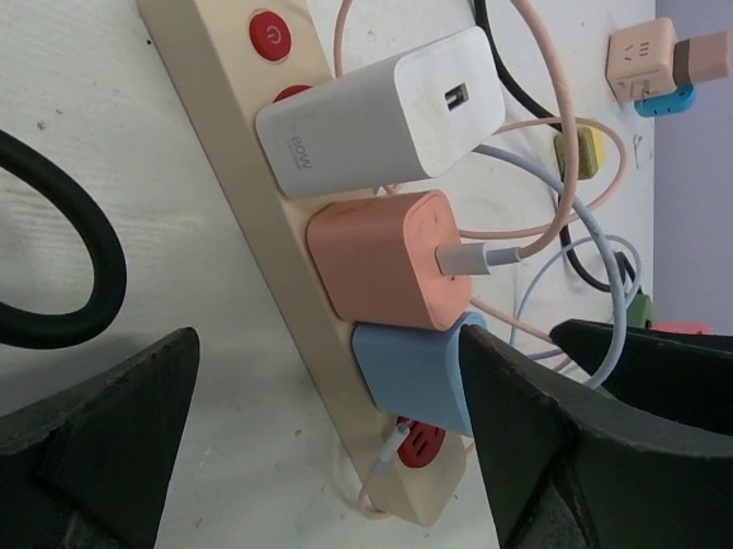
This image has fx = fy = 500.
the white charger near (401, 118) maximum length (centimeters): 7.5
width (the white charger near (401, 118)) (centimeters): 3.0
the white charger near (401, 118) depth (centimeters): 12.0
